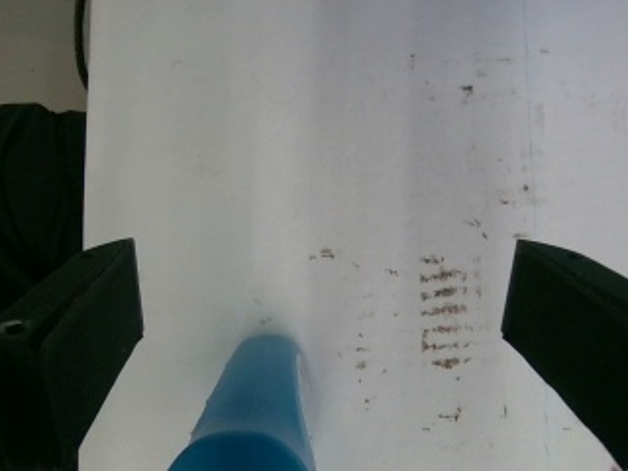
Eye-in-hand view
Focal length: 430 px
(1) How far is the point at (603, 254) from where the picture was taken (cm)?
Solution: It's roughly 28.9 cm from the lens.
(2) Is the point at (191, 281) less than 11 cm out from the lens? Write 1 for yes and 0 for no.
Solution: 0
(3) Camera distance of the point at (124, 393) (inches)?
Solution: About 10.6 in.
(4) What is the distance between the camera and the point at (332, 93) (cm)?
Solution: The depth is 28.7 cm.
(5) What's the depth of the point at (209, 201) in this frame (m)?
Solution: Maybe 0.279 m.
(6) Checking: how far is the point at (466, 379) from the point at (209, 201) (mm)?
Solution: I'd say 202 mm.
